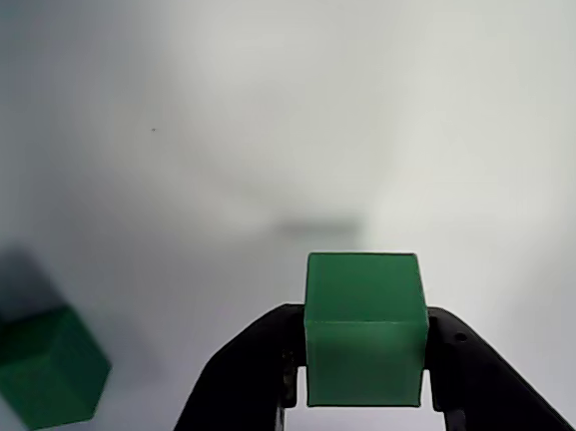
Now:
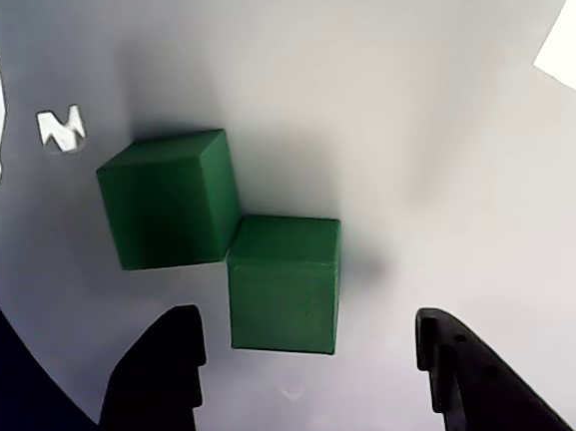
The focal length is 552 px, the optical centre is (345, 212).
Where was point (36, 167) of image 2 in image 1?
out of view
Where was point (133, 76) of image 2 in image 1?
out of view
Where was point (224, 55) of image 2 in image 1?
out of view
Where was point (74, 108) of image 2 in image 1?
out of view
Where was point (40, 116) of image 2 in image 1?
out of view
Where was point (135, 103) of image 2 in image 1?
out of view
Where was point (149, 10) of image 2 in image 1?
out of view
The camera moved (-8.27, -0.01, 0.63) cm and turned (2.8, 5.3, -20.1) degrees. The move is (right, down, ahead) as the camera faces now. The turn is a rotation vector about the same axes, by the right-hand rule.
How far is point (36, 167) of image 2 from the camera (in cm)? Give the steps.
In image 1: out of view, so can't triangulate
Depth ≈ 10.8 cm
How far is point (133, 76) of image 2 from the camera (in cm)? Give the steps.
In image 1: out of view, so can't triangulate
Depth ≈ 10.1 cm
